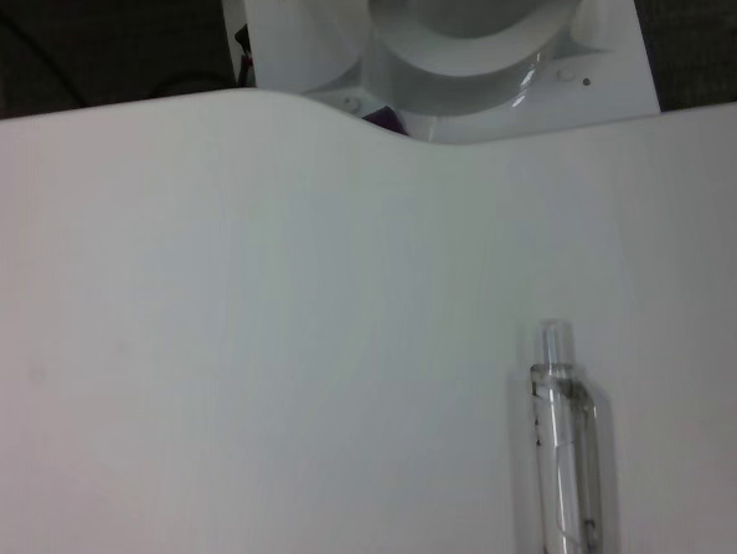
more distant: the spot at column 664, row 61 or the spot at column 217, row 316: spot at column 664, row 61
the pen at column 565, row 467 observed depth (centimetres): 19.0
Distance (the spot at column 664, row 61, the pen at column 565, row 467) (centimetres): 99.9
the spot at column 248, row 427 z-depth (centimetres): 19.2
estimated 3D distance, the spot at column 248, row 427 to the spot at column 673, row 278 (centimetres): 11.9
closer to camera (the spot at column 449, row 93 vs the spot at column 547, row 434): spot at column 547, row 434
camera depth of the spot at column 673, row 278 (centimetres): 20.2
